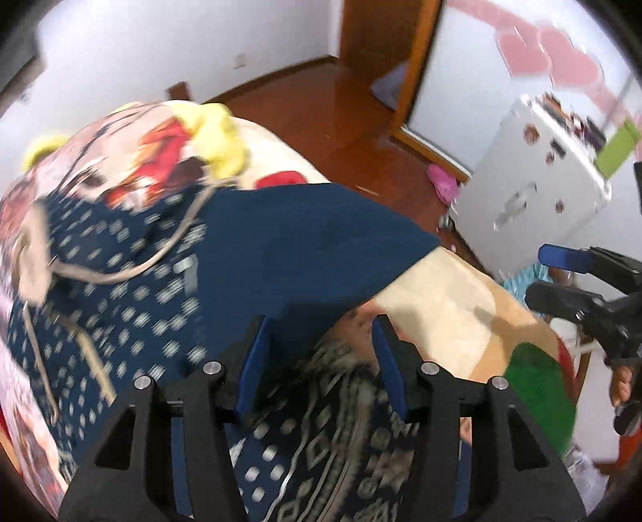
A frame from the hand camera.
<question>Find the depth of the surface at (318,281).
a. 16.7 centimetres b. 102.7 centimetres c. 30.6 centimetres d. 56.1 centimetres</question>
<answer>a. 16.7 centimetres</answer>
<question>Not the pixel distance, the real one: how far is the surface at (318,281) from the surface at (316,363)?
a. 11.5 centimetres b. 2.6 centimetres c. 5.5 centimetres</question>
<answer>c. 5.5 centimetres</answer>
<question>Along the viewing direction, how far away is the surface at (218,95)?
a. 193.0 centimetres b. 496.2 centimetres c. 120.4 centimetres d. 309.5 centimetres</question>
<answer>c. 120.4 centimetres</answer>
